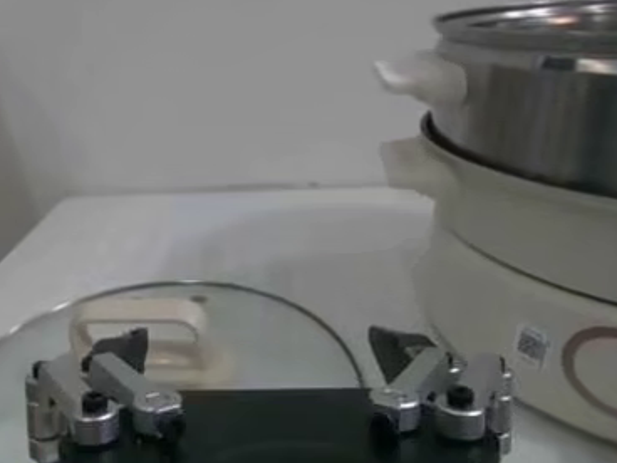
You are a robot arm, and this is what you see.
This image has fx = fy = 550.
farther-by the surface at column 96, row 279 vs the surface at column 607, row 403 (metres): 0.183
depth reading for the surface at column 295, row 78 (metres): 0.653
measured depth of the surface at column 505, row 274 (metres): 0.338
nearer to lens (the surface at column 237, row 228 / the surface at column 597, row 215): surface at column 597, row 215
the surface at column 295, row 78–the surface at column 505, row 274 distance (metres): 0.398
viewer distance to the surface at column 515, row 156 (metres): 0.306
